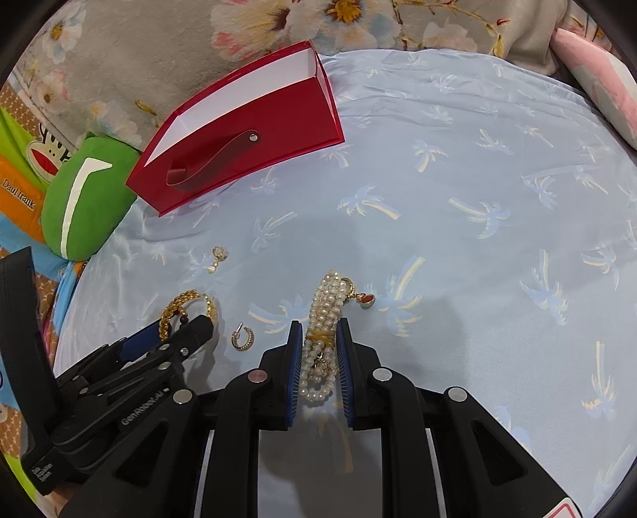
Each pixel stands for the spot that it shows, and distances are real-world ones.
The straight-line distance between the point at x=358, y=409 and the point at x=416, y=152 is 24 cm.
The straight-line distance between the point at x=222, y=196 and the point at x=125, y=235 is 26 cm.
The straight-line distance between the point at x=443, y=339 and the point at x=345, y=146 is 23 cm.
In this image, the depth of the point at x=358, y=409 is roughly 6 cm.
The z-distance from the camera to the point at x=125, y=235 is 37 cm.
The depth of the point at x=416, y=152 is 22 cm.
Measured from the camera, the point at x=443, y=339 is 12 cm away.
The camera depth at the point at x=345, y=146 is 26 cm.
